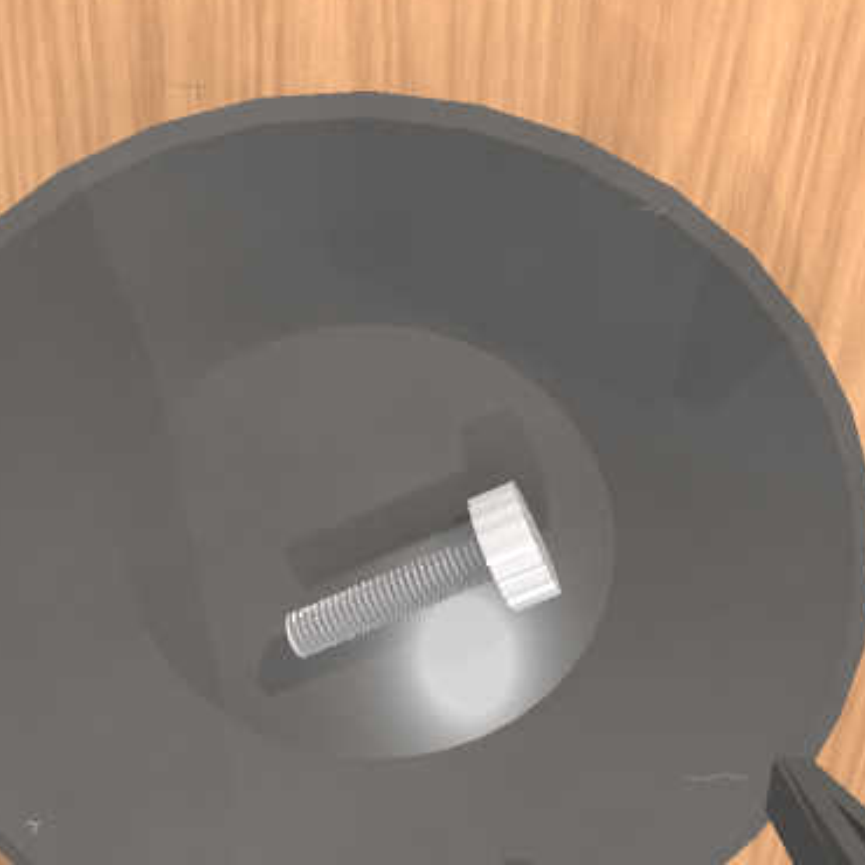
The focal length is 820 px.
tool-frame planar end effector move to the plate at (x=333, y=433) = 0.005 m left / 0.024 m up
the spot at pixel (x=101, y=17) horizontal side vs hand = left
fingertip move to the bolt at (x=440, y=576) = 0.012 m right / 0.004 m up / 0.040 m forward
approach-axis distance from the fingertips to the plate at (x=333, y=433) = 0.051 m
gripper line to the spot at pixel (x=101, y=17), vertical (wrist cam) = 0.087 m up
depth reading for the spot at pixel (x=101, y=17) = 0.119 m
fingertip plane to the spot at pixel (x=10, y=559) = 0.042 m
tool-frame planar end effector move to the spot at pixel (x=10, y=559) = 0.057 m left / 0.005 m up
